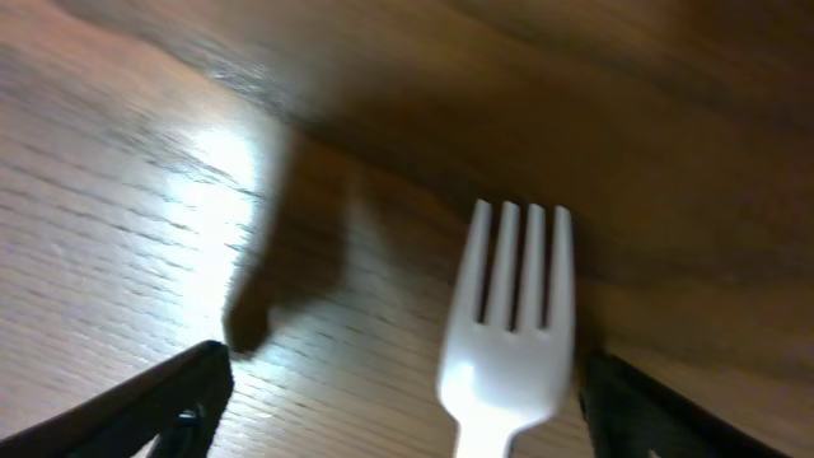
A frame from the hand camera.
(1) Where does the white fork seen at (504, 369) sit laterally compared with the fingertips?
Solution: 2.0cm to the right, approximately.
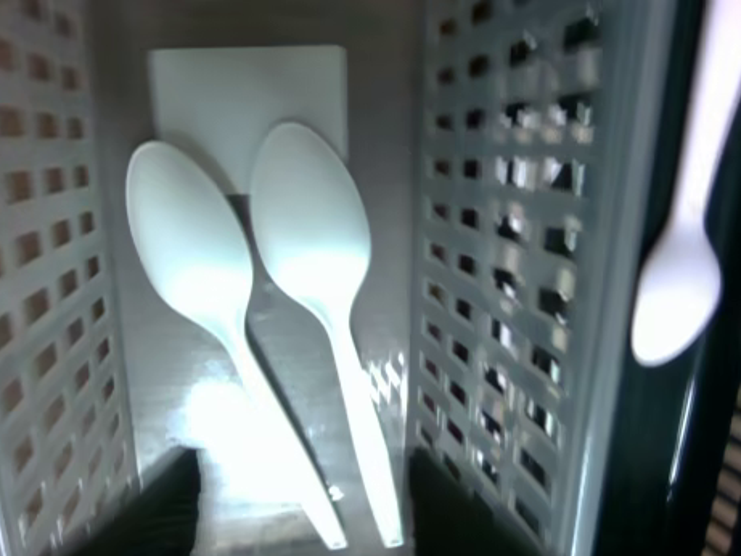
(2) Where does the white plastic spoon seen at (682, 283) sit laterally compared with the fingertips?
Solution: 14.5cm to the right, approximately.
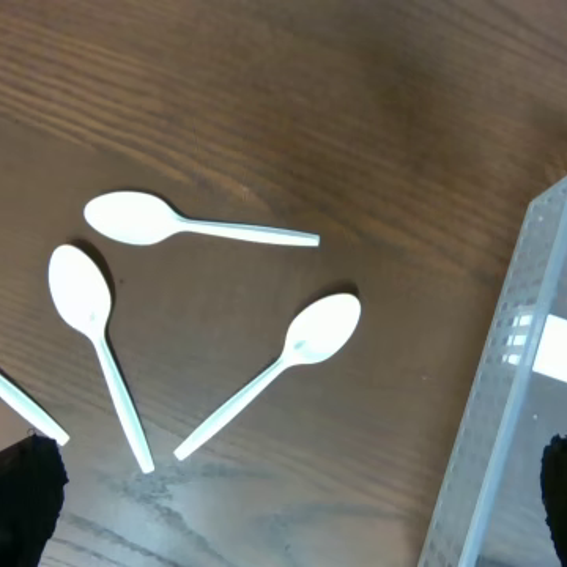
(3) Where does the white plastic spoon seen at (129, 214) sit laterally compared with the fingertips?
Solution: 12.0cm to the left, approximately.
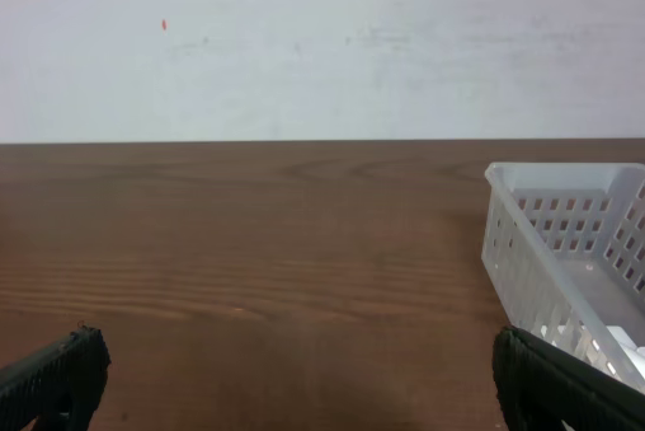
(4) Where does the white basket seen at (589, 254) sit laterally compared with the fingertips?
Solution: 26.1cm to the right, approximately.
